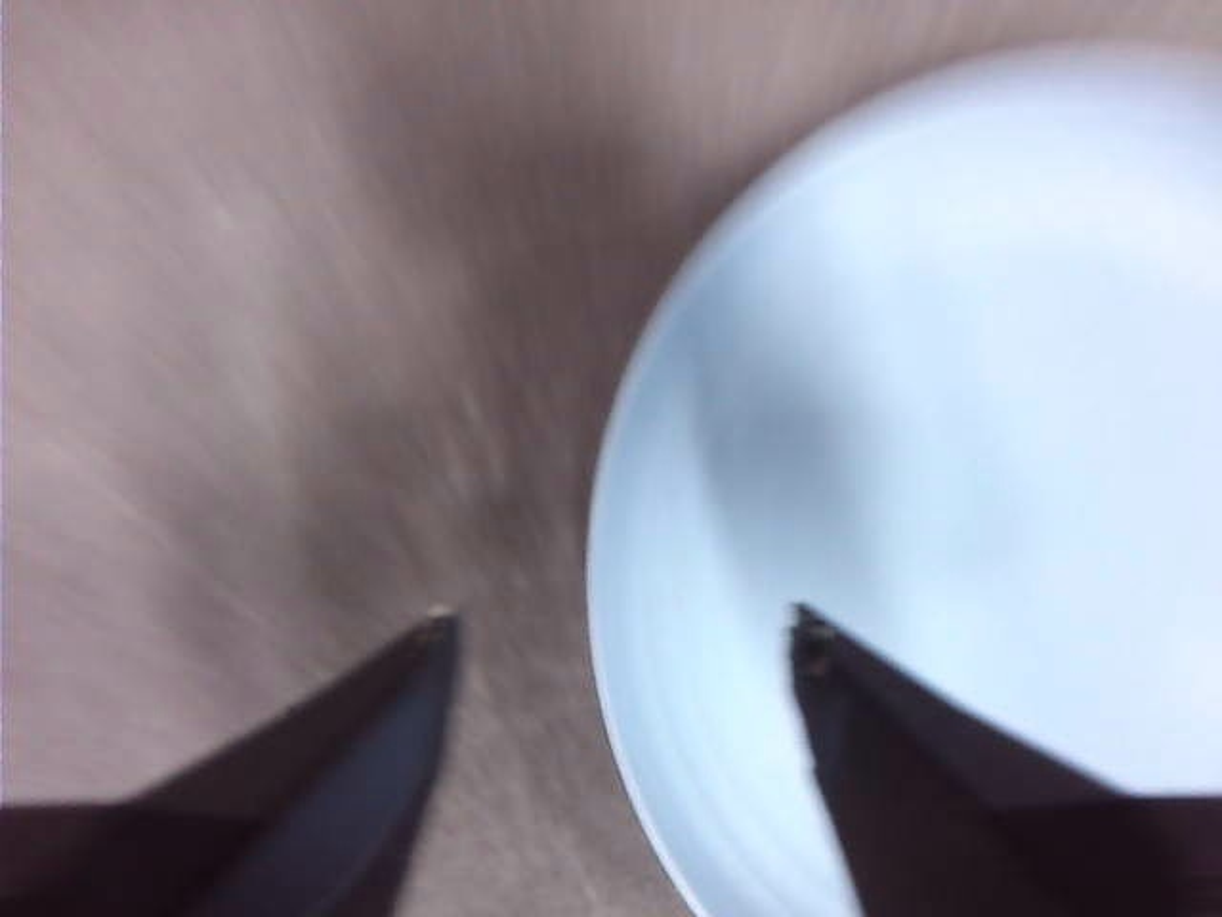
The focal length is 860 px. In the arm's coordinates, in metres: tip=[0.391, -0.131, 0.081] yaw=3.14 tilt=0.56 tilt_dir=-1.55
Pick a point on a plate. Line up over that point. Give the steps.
Plate: pixel (955, 480)
Going straight down, the gripper lands at: (630, 636)
Error right in the image ~ 0.076 m
Error up in the image ~ 0.035 m
Image right, in the arm's axes = (cos(yaw), sin(yaw)) = (cos(3.14), sin(3.14)) = (-1.000, 0.002)
Image up, in the arm's axes = (-sin(yaw), cos(yaw)) = (-0.002, -1.000)
Move = error right * image right + error up * image up = 0.076 * (-1.000, 0.002) + 0.035 * (-0.002, -1.000) = (-0.076, -0.035) m
New position = tip + move = (0.391, -0.131) + (-0.076, -0.035) = (0.315, -0.166) m
Length of the move = sqrt((-0.076)**2 + (-0.035)**2) = 0.084 m
Already lined up (within 0.02 m)? 0.084 >= 0.02, so no
